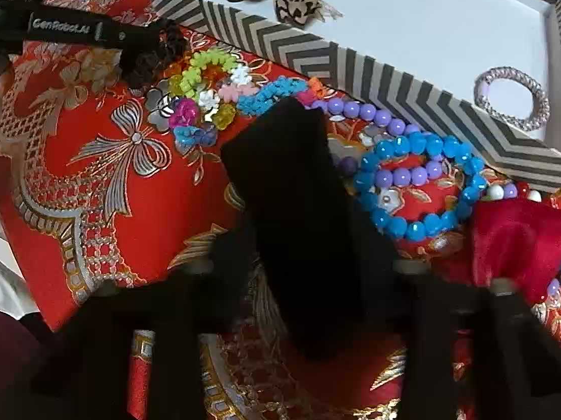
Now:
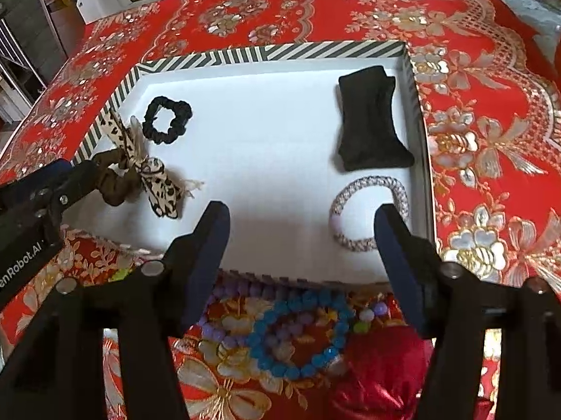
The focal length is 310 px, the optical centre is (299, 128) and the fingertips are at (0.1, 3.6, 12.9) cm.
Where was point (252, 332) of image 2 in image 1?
[365, 161]
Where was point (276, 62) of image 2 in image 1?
out of view
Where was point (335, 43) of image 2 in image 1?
out of view
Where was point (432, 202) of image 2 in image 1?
out of view
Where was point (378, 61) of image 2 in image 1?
out of view
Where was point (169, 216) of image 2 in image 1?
[295, 20]
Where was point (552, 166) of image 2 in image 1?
out of view
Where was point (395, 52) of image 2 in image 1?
out of view
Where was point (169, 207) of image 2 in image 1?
[299, 13]
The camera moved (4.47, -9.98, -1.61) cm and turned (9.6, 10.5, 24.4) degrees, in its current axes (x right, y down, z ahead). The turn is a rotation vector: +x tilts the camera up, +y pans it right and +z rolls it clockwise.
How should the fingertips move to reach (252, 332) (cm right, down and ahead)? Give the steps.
Match in image 1: (365, 161)
Lens distortion: too large to triangulate
Depth by eye ~ 16.8 cm
Right of the camera ~ -3.0 cm
Down from the camera ~ 13.3 cm
Offset = (right, down, depth) - fingertips = (-3.0, 13.3, 16.8) - (0.1, 3.6, 12.9) = (-3.1, 9.7, 3.9) cm
Between the fingers? no
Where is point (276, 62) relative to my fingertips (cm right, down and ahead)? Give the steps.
Match in image 1: out of view, so can't triangulate
Depth by eye ~ 33.0 cm
Right of the camera ~ -2.5 cm
Down from the camera ~ -7.3 cm
Offset = (right, down, depth) - fingertips = (-2.5, -7.3, 33.0) - (0.1, 3.6, 12.9) = (-2.6, -10.9, 20.1) cm
Between the fingers? no
